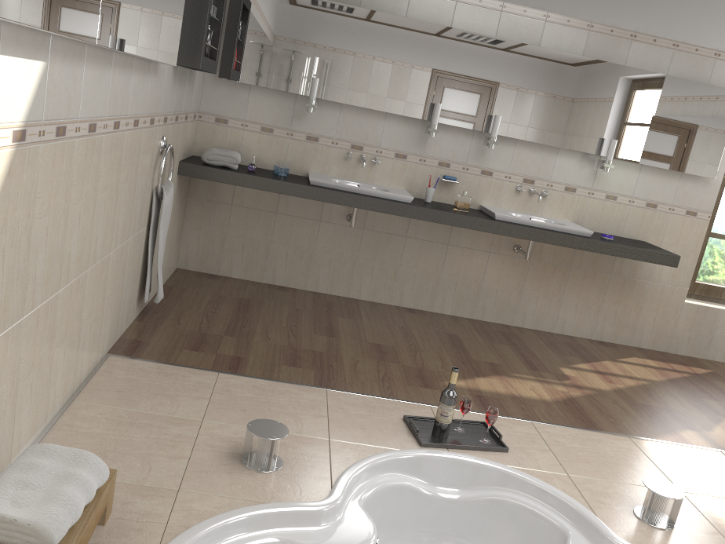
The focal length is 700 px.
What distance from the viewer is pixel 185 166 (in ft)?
13.6

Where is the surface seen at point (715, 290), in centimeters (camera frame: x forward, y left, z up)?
(527, -267, -14)

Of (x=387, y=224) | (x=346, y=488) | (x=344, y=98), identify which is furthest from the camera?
(x=387, y=224)

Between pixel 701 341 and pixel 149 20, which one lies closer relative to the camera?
pixel 149 20

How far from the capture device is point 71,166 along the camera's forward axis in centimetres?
220

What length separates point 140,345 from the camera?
330 centimetres

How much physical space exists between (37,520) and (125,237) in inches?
67.3

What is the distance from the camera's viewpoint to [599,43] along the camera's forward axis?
15.2 feet

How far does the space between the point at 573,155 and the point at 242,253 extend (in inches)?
93.4

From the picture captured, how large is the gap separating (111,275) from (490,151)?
9.04 ft

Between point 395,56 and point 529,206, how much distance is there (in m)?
1.38

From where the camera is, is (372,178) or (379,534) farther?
(372,178)

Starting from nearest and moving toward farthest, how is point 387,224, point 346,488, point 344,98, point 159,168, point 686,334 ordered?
point 346,488 < point 159,168 < point 344,98 < point 387,224 < point 686,334

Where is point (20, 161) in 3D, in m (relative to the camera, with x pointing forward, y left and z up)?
(1.79, 0.88, 0.29)

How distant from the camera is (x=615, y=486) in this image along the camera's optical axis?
285cm

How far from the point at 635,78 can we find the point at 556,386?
7.10 ft

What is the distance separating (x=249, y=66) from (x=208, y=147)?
1.96 feet

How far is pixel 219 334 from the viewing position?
3.66m

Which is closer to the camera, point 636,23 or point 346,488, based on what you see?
point 346,488

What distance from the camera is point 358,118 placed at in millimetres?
4623

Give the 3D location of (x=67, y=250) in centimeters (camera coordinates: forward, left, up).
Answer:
(231, 98, 7)

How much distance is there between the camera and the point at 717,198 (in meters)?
5.10

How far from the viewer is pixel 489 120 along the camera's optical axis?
461 centimetres
